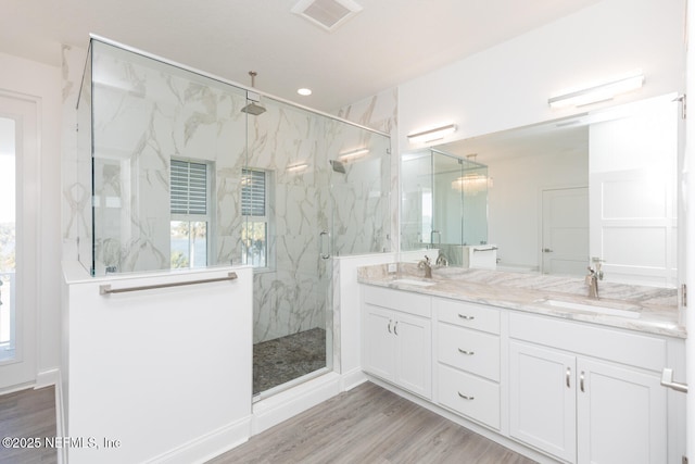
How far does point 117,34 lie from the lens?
7.51ft

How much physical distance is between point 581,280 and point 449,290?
2.72 feet

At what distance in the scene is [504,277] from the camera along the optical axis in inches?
98.8

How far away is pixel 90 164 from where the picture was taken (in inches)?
73.1

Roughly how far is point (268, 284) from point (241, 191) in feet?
4.52

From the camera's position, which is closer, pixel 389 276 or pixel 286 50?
pixel 286 50

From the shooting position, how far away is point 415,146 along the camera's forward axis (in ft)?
9.89

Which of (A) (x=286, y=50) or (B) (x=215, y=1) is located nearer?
(B) (x=215, y=1)

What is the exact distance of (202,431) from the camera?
6.13 ft

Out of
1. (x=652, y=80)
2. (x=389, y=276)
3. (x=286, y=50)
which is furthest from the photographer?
(x=389, y=276)

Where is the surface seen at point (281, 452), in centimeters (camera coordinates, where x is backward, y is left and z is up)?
(-194, 39, -131)

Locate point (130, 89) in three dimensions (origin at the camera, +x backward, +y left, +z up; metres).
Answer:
(-1.81, 1.20, 0.79)

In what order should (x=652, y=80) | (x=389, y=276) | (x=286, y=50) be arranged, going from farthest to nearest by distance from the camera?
(x=389, y=276) > (x=286, y=50) > (x=652, y=80)

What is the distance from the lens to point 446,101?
109 inches

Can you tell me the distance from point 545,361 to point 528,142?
4.85 ft

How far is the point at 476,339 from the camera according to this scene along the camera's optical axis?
206cm

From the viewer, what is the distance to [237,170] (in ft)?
7.26

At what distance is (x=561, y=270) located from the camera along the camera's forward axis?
2205 millimetres

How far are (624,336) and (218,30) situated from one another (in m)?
2.96

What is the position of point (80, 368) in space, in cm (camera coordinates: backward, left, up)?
(-148, 121, -62)

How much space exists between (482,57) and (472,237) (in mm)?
1407

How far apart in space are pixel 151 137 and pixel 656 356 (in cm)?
280

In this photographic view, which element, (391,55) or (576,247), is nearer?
(576,247)
